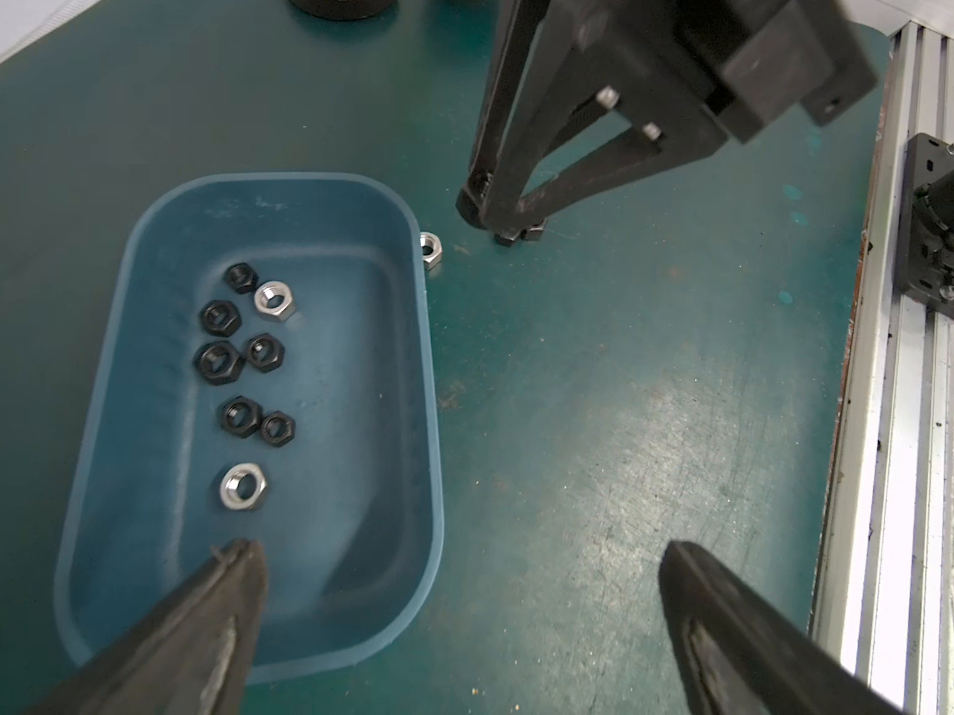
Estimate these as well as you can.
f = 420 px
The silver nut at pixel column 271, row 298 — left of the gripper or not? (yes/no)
Yes.
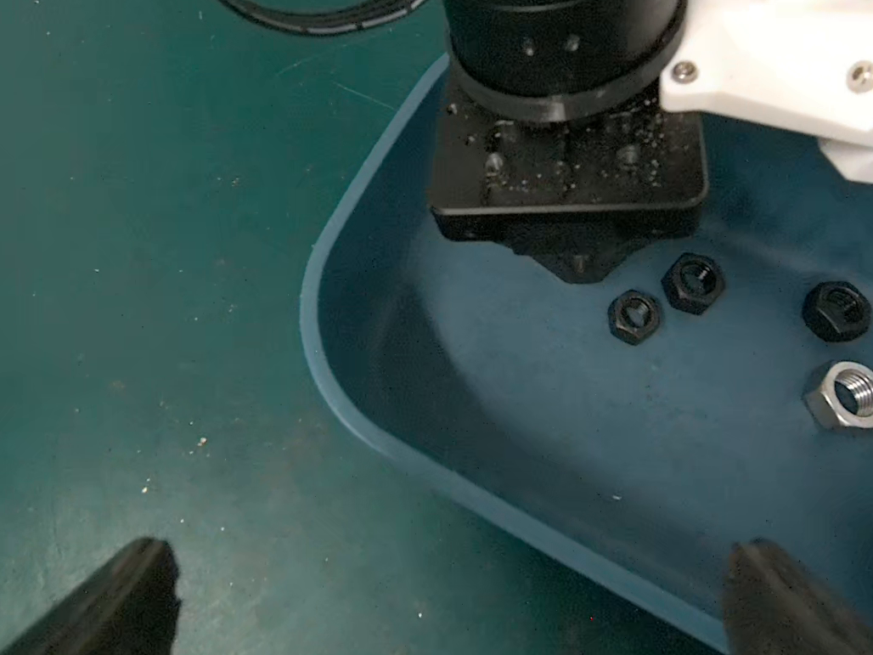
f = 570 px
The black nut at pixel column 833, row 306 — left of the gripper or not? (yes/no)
No.
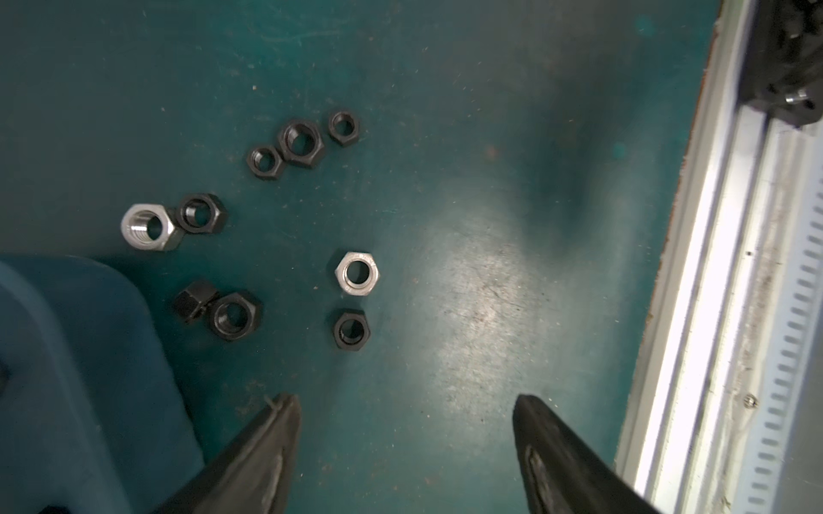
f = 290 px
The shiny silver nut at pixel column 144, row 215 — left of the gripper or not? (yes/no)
Yes.
